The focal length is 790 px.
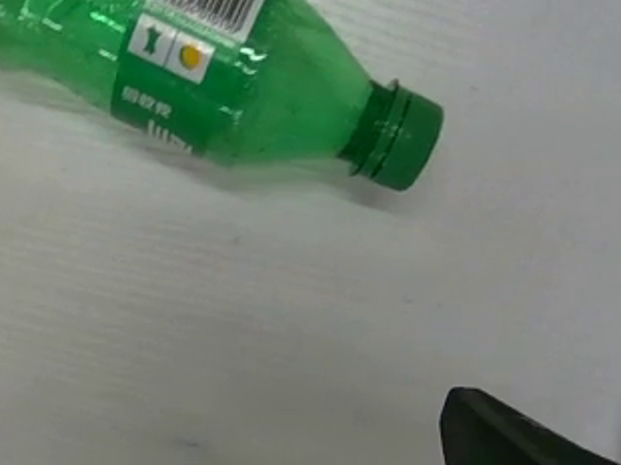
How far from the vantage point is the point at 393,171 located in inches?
9.82

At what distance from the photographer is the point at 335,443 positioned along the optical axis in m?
0.296

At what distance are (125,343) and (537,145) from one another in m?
0.165

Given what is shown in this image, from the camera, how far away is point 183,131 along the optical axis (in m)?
0.234

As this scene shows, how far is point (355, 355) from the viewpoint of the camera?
293mm

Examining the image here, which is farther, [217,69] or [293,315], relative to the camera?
[293,315]

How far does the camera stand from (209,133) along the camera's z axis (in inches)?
9.08

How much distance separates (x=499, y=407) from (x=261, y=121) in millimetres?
126

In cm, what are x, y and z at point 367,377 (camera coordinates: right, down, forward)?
(2.1, 5.5, 29.4)

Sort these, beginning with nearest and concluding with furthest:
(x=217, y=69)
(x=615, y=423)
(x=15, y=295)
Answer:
(x=217, y=69)
(x=15, y=295)
(x=615, y=423)

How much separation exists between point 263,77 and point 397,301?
0.351 ft

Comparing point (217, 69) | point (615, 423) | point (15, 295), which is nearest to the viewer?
point (217, 69)

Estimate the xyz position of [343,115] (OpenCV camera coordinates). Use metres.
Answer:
(0.009, -0.035, 0.243)

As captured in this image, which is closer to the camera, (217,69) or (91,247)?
(217,69)

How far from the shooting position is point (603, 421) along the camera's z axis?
30.2cm

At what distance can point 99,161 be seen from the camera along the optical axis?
0.279m

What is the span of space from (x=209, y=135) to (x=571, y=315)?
15.4 centimetres

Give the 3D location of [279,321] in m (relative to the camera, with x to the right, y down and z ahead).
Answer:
(-0.012, 0.033, 0.290)

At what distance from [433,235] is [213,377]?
3.80 inches

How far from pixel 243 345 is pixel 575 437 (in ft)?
0.433

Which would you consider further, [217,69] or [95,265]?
[95,265]

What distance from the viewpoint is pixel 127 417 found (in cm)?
29.0

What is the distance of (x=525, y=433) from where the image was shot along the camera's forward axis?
0.378 ft
